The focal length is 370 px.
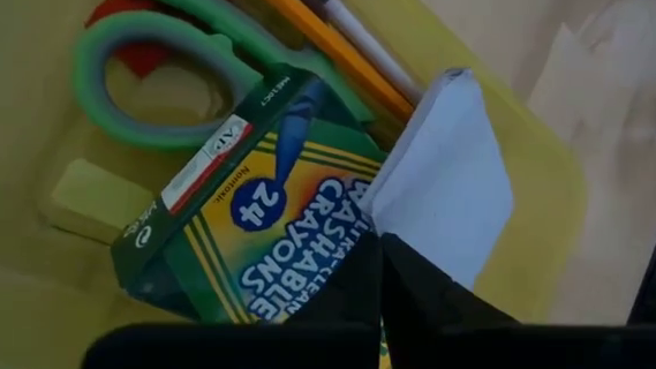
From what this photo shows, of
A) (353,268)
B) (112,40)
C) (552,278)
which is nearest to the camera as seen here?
(353,268)

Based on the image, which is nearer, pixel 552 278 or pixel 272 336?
pixel 272 336

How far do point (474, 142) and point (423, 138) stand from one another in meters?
0.029

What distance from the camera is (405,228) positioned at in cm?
11.5

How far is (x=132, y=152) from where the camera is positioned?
11.5 centimetres

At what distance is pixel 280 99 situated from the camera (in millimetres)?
98

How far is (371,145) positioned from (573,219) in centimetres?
19.3

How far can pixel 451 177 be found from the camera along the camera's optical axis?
12.6cm

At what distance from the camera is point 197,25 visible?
112 millimetres

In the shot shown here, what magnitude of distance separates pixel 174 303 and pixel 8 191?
2.10 inches

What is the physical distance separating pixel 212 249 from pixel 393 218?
2.03 inches

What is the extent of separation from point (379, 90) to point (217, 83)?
0.055 meters

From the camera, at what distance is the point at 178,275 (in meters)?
0.096

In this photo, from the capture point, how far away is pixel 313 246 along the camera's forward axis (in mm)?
110

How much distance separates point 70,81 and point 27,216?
3.9 cm

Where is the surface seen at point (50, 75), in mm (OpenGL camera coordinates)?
(-74, 29, -103)

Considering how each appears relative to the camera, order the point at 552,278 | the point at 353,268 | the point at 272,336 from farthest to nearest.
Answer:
the point at 552,278, the point at 353,268, the point at 272,336

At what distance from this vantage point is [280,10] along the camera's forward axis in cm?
11.4

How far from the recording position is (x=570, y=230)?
23.1 cm

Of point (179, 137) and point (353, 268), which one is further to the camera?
point (179, 137)

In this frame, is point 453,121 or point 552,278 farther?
point 552,278

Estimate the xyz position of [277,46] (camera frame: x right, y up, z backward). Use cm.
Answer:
(-1.5, 4.2, -11.6)

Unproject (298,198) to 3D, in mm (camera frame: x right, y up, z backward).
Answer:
(-8, -4, -105)
